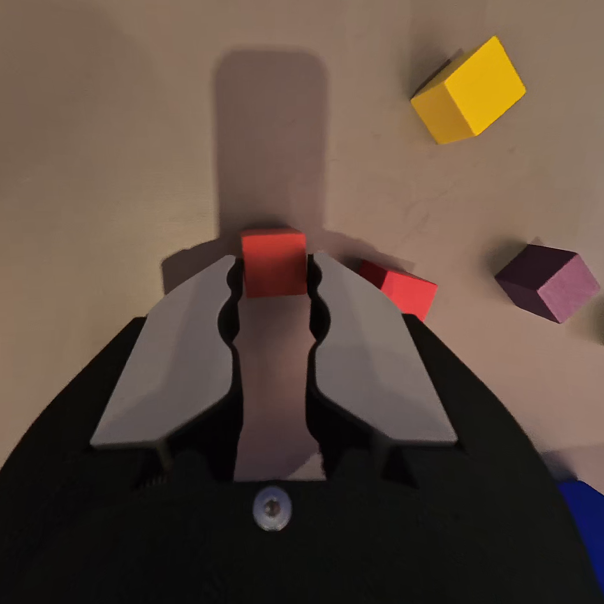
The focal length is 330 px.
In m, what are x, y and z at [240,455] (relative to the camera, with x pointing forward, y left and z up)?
(0.184, 0.035, -0.082)

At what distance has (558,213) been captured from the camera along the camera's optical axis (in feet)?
0.585

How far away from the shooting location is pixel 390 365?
8.3 cm

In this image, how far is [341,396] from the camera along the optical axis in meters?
0.075

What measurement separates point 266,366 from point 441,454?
0.373 feet

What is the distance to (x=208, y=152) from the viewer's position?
13.4 cm

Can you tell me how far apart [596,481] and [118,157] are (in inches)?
13.55

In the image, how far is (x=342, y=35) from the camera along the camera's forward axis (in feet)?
0.429

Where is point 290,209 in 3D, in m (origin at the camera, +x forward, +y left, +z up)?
(0.149, 0.006, 0.043)

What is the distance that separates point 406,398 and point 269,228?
9.9cm

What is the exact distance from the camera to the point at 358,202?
15.5cm

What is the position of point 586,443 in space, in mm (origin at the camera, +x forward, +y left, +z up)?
(234, -179, -88)

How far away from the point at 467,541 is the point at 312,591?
0.90 inches

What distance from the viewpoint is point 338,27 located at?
0.425 feet

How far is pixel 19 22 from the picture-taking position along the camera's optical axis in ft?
0.348

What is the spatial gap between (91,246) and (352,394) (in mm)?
126

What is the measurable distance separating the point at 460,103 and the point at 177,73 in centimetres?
11.1

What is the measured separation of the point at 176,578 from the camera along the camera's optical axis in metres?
0.045
